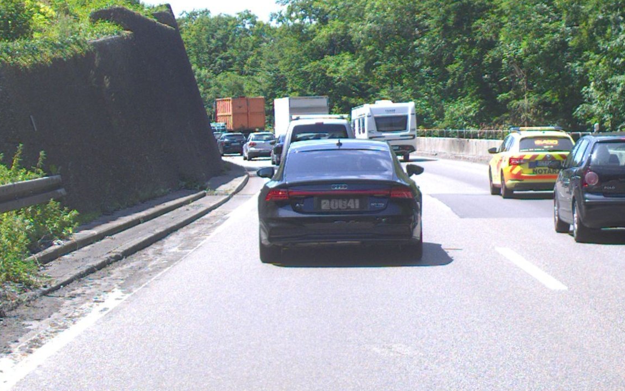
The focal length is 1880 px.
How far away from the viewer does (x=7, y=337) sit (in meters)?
14.1

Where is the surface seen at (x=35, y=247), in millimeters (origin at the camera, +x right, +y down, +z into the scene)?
(-2808, 527, 19120)

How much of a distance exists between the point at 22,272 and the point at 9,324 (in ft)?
9.55

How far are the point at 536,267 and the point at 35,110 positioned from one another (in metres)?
7.99

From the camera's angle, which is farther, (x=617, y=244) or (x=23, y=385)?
(x=617, y=244)

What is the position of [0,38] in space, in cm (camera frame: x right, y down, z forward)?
(-507, -254, 3062)

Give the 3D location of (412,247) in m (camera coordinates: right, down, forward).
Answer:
(1.09, 0.56, 20.35)

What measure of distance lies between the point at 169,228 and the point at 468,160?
5118 centimetres

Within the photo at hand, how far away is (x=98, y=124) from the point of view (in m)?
31.1

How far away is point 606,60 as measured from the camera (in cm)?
7232

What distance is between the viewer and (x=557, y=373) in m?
12.0

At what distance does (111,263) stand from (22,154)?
4.19 metres

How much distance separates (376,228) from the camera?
2031cm

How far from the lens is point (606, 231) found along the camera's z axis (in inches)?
945

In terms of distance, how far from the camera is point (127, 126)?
3510 cm

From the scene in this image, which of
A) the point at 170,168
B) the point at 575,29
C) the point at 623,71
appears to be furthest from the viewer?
the point at 623,71

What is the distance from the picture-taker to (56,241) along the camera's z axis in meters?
22.1

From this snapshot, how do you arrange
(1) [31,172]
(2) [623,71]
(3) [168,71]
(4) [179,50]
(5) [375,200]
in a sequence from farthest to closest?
1. (2) [623,71]
2. (4) [179,50]
3. (3) [168,71]
4. (1) [31,172]
5. (5) [375,200]

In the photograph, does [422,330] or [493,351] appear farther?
[422,330]

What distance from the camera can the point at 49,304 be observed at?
16.4m

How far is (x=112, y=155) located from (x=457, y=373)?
20.2 meters

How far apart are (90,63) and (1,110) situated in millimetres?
7820

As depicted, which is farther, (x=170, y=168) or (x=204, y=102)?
(x=204, y=102)
